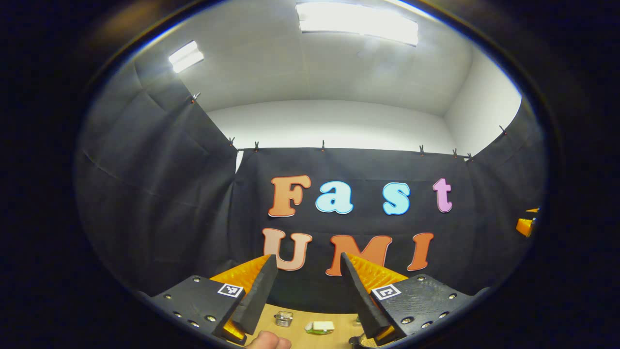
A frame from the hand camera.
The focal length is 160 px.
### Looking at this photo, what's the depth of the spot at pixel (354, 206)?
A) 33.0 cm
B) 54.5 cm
B)

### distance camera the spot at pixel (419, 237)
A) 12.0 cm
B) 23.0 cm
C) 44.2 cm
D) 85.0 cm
C)

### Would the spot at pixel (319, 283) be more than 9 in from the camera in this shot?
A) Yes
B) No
A)

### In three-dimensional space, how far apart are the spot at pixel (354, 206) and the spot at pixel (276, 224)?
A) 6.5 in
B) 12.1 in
B)

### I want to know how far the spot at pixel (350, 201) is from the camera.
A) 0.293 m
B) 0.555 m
B)

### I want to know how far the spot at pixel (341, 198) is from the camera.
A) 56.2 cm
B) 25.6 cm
A)

